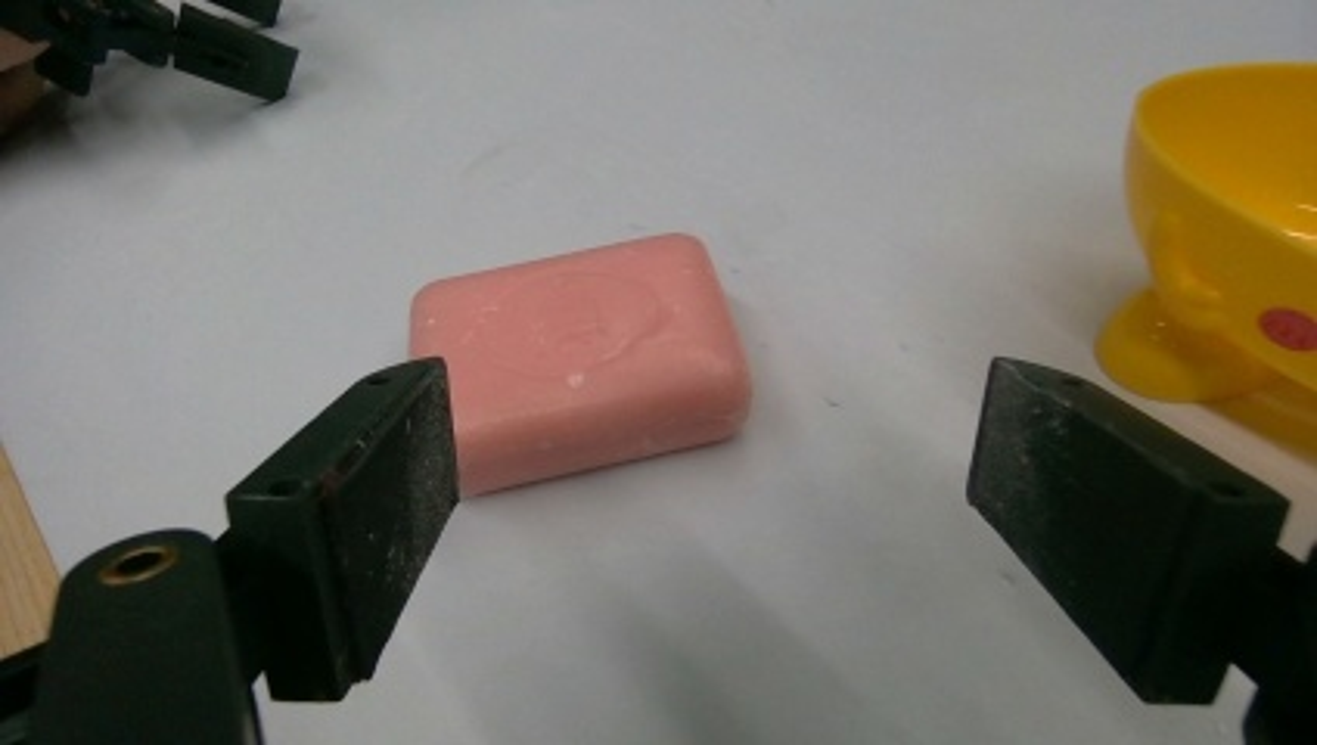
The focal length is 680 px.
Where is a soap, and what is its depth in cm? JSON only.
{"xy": [588, 343], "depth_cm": 15.4}
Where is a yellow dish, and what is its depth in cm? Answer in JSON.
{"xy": [1212, 333], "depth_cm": 13.7}
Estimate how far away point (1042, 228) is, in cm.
20.1
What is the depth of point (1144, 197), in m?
0.14
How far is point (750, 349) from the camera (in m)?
0.18
